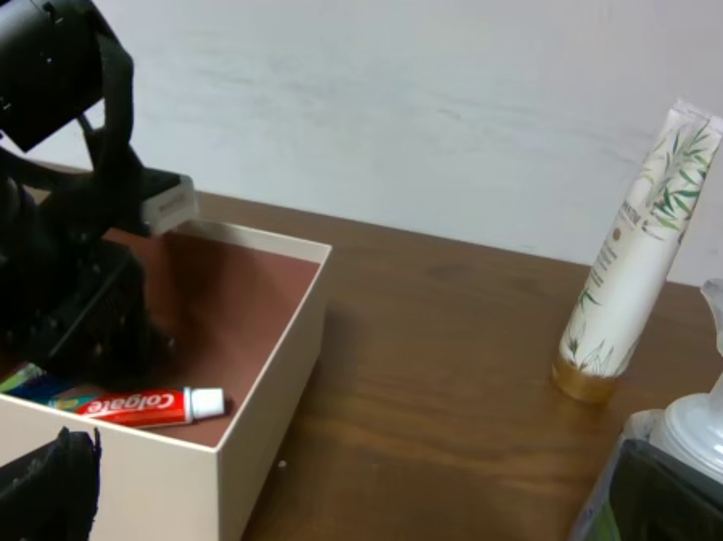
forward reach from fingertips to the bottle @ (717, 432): 0.075 m
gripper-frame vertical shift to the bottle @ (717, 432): 0.052 m down
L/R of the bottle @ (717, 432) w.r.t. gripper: Right
